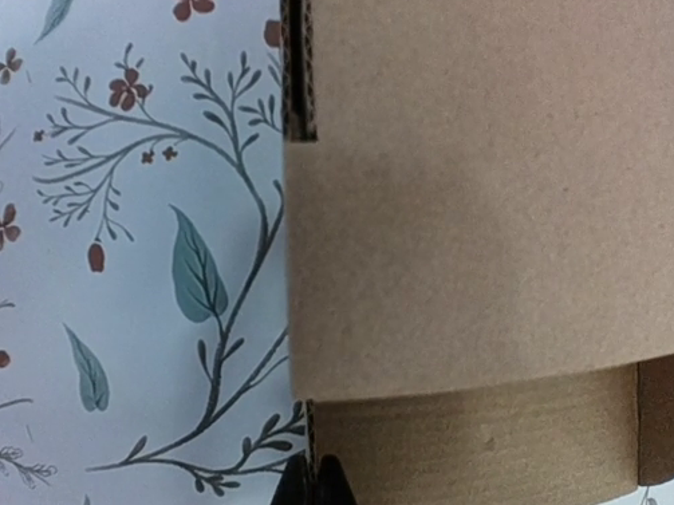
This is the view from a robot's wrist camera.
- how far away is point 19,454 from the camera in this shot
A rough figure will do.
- 11 cm
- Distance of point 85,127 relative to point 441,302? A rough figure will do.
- 11 cm
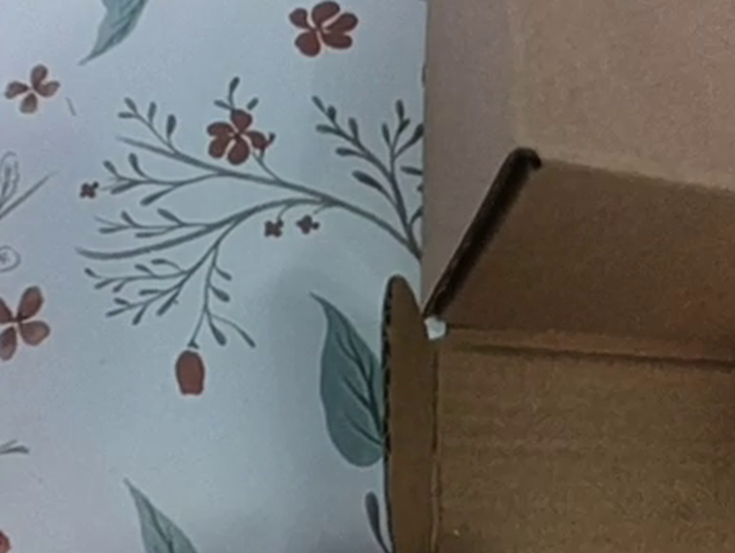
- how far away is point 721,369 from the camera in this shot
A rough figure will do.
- 13 cm
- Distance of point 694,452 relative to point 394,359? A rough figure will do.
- 6 cm
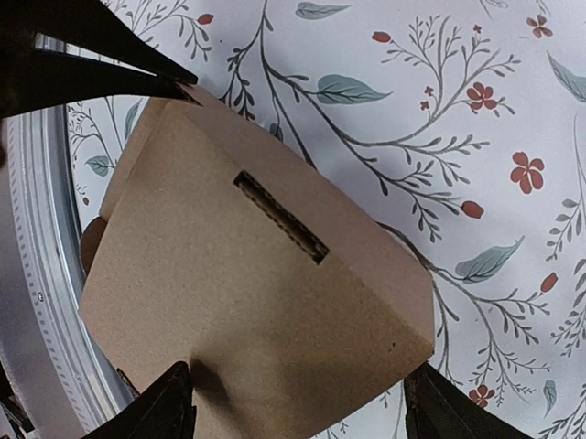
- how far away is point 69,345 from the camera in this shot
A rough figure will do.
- 24 cm
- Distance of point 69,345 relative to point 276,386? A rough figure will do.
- 28 cm
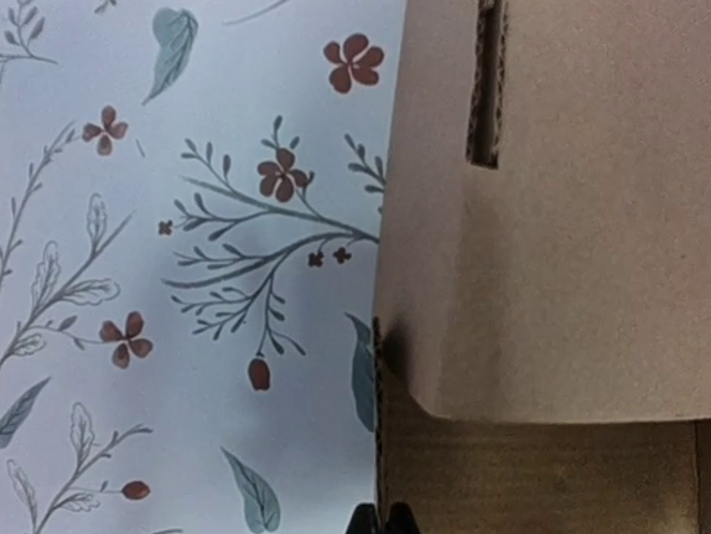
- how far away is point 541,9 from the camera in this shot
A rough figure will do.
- 7 cm
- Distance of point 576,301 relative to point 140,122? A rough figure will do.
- 11 cm
